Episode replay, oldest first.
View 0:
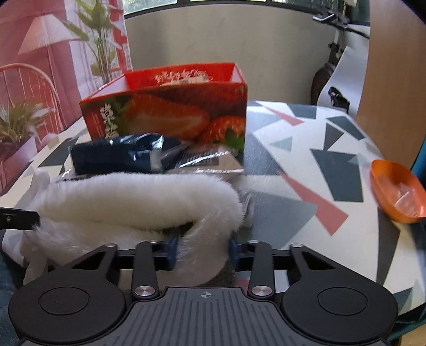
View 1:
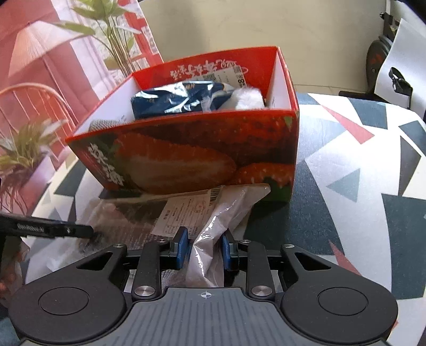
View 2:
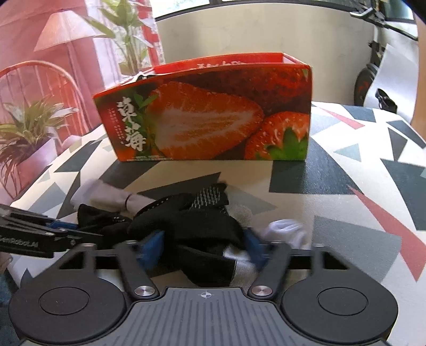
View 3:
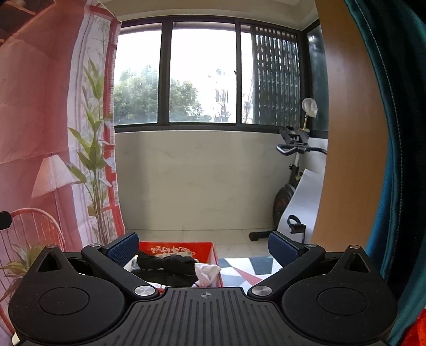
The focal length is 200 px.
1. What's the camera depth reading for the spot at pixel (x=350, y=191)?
19.7 inches
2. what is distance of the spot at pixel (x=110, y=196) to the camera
38.9 inches
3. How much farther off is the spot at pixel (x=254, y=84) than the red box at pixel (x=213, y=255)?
47.6 inches
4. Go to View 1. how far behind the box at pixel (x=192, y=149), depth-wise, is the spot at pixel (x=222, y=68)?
4.8 inches
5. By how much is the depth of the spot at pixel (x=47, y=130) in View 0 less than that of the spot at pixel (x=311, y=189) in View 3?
32.8 inches
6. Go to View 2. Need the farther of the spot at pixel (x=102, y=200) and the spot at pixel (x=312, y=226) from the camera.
the spot at pixel (x=102, y=200)
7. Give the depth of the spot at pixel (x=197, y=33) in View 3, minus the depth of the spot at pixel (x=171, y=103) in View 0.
51.8 inches
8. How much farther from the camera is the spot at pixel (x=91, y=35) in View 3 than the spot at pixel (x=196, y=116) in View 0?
10.9 inches
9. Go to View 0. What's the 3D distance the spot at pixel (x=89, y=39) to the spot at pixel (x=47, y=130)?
16.0 inches
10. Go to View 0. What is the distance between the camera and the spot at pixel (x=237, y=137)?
13.2 inches
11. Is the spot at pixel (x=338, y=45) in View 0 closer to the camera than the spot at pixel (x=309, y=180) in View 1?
no
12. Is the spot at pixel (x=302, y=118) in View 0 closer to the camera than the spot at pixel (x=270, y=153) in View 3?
yes
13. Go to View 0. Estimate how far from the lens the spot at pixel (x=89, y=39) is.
20.6 inches
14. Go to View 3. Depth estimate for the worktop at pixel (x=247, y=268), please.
27.4 inches
